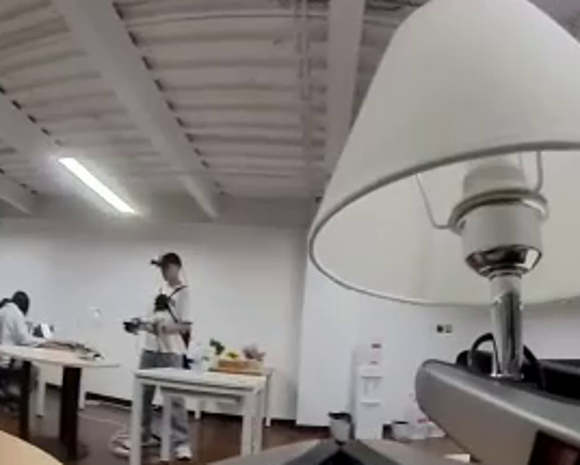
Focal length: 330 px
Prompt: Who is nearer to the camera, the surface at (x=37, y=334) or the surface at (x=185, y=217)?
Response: The surface at (x=37, y=334), I think.

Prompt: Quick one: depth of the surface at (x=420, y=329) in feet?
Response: Maybe 12.2 ft.

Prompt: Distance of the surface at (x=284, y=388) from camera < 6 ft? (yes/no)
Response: No.

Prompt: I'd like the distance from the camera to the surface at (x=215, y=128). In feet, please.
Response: Looks like 10.5 ft.

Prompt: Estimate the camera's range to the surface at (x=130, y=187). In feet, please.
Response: The surface at (x=130, y=187) sits about 14.7 ft away.

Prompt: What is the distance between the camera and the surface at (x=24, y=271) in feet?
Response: Roughly 14.1 ft from the viewpoint.

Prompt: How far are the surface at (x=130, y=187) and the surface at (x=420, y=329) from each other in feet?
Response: Around 14.3 ft.

